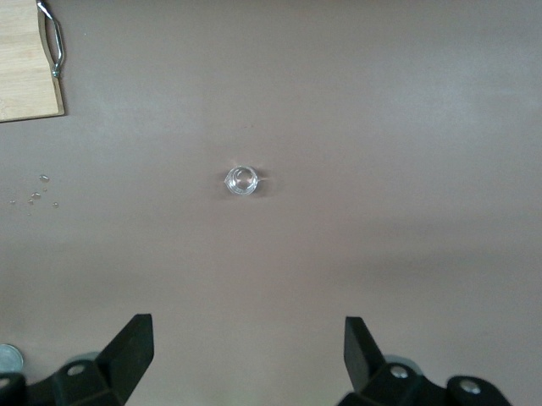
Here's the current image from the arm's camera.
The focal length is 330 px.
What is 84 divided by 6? 14
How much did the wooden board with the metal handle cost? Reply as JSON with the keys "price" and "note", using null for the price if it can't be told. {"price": null, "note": "The photo doesn't show what the board cost, so I can't tell."}
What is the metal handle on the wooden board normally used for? Lifting and carrying the board
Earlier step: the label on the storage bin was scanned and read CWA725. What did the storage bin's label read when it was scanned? CWA725
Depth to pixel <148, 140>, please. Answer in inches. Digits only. 22.3
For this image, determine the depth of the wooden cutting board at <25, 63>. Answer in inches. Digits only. 20.9
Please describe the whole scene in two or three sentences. A plain greyish surface fills most of the view, with a small clear round object near the middle and part of a light wooden board with a metal handle in the top left corner. A few clear droplets lie on the left side, and part of a pale round object shows at the lower left edge. Two black gripper parts reach in from the bottom.
